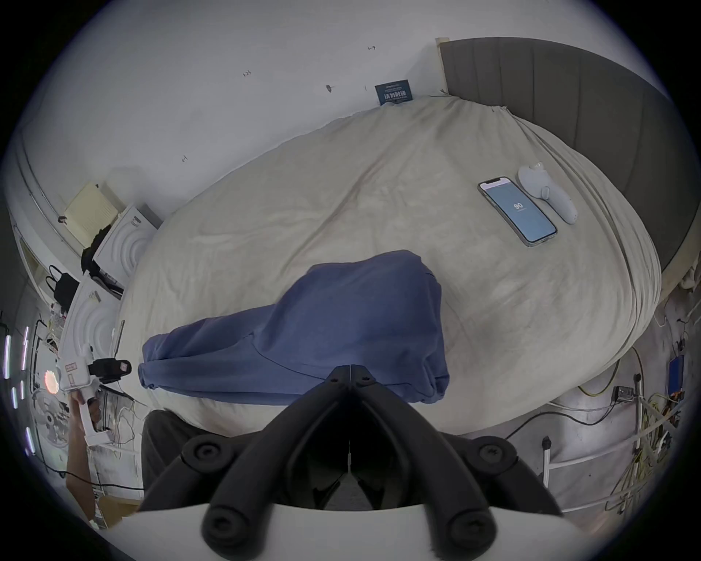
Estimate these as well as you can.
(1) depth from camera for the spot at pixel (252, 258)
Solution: 0.379m
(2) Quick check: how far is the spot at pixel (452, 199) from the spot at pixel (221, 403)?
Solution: 0.506m
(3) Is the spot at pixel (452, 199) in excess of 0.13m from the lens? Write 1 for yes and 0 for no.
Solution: 1
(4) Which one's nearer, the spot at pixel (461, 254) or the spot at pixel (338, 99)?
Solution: the spot at pixel (461, 254)
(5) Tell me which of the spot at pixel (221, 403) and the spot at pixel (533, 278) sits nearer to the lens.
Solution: the spot at pixel (533, 278)
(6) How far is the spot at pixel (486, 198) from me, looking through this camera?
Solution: 0.275m
